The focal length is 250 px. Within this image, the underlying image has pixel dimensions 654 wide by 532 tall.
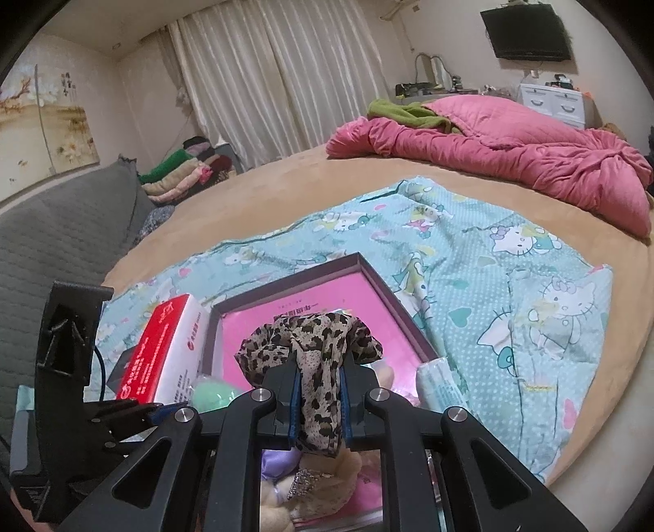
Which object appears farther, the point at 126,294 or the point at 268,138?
the point at 268,138

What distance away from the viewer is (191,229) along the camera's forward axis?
84.7 centimetres

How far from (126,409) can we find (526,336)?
35.6 centimetres

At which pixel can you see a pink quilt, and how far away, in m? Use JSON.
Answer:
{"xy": [511, 152], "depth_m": 0.419}

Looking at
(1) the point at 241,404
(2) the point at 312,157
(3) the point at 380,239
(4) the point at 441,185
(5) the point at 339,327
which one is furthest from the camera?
(2) the point at 312,157

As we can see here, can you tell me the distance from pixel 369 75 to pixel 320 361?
3338 mm

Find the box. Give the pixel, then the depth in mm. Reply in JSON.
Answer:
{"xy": [360, 258], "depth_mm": 344}

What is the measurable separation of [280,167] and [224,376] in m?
1.29

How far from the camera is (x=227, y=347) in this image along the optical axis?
304 millimetres

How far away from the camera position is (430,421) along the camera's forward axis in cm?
6.8

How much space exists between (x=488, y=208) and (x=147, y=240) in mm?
1318

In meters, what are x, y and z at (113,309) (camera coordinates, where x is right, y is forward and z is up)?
(-0.611, 0.546, -0.086)

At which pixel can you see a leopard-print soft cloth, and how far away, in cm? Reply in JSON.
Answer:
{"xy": [315, 344], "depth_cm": 11.0}

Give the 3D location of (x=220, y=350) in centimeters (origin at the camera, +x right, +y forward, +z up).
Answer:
(-13.2, 30.1, -9.1)

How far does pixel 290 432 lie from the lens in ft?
0.22

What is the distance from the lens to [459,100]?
2.359ft

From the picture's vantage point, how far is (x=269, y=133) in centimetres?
239.3

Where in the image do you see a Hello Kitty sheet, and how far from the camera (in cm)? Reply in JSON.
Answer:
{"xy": [511, 262], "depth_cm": 26.7}

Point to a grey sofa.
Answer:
(49,237)

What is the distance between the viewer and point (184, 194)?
1.64 m

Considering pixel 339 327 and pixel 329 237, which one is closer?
pixel 339 327

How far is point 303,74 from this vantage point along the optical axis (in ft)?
6.89
